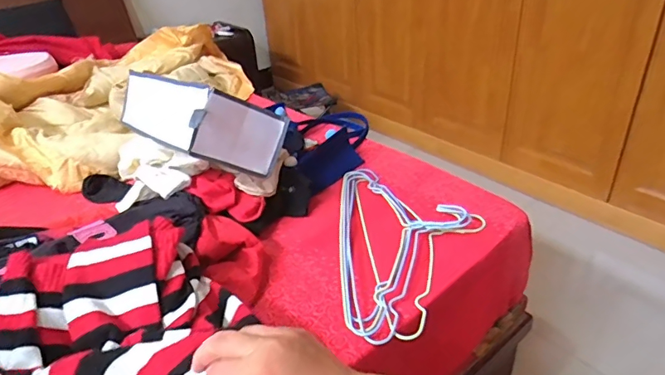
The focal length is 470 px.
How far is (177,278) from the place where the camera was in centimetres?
62.2

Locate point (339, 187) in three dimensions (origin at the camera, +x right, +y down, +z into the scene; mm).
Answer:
(15, 1, 974)

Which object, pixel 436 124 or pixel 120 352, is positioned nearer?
pixel 120 352

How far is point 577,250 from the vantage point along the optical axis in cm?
175.2

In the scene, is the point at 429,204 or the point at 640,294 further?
the point at 640,294

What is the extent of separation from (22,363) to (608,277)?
4.989ft

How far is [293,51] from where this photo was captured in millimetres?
2793

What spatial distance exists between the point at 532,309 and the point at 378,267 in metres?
0.930

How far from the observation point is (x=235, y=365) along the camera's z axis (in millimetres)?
350

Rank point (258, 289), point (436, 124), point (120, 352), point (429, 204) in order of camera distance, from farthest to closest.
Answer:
point (436, 124) → point (429, 204) → point (258, 289) → point (120, 352)

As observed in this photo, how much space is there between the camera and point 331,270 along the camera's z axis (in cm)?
76.1

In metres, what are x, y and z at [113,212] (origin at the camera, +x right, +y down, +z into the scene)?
(-0.405, 0.047, 0.864)

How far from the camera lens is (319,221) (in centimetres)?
88.3

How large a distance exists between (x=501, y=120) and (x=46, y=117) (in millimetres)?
1508

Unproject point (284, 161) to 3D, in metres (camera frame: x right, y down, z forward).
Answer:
(-0.097, -0.053, 0.950)

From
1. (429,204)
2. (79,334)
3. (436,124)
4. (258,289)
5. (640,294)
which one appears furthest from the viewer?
(436,124)

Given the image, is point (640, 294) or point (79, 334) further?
point (640, 294)

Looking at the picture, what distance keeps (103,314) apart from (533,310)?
4.233 feet

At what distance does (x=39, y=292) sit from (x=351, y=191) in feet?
1.832

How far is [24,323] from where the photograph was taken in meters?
0.545

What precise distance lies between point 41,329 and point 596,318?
1.484 m

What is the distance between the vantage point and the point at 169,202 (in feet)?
2.614

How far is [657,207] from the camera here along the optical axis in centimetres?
147.0
